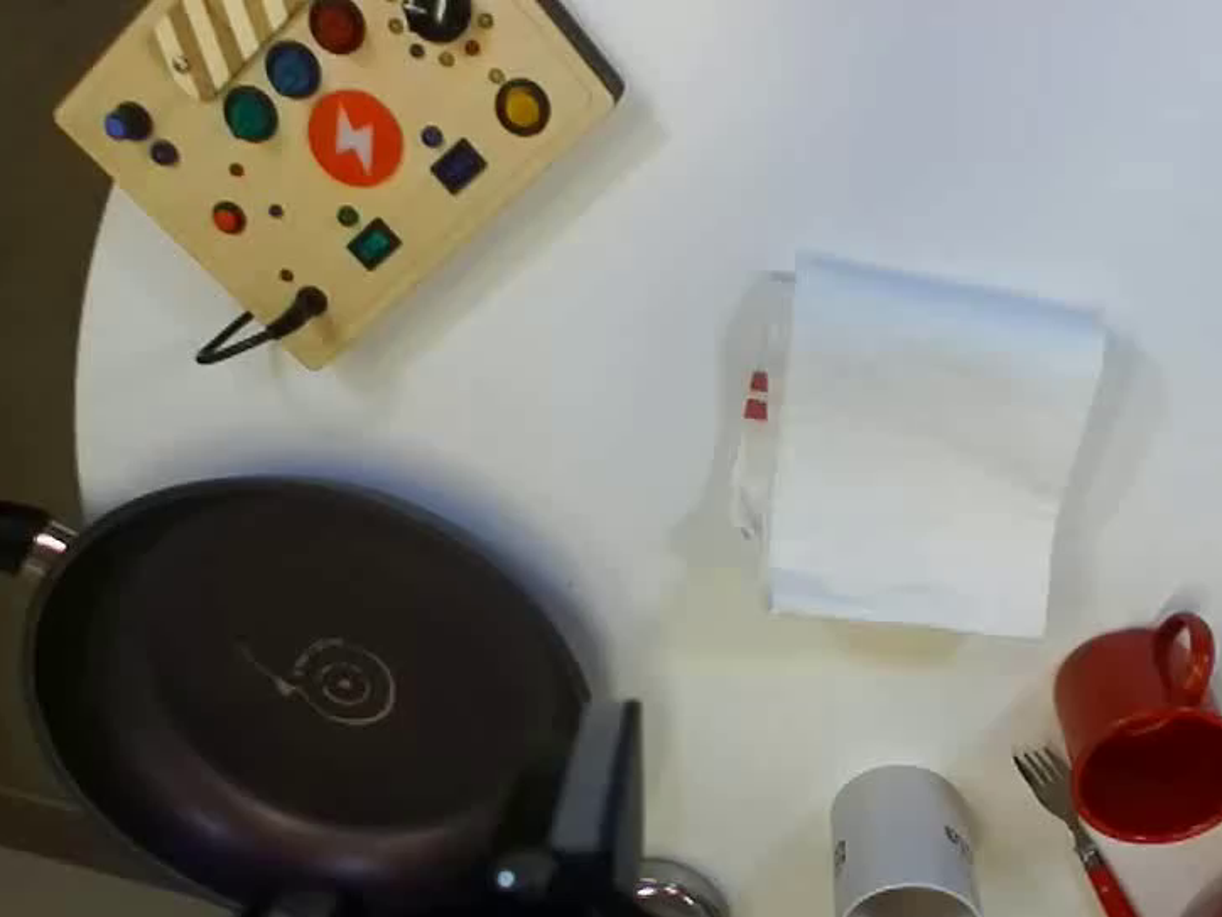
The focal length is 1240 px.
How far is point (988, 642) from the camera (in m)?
0.687
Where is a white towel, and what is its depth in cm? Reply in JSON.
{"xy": [939, 385], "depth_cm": 58.0}
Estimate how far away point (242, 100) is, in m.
0.529
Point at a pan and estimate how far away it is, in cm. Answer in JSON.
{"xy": [302, 681], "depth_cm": 72.1}
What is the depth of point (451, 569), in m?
0.669
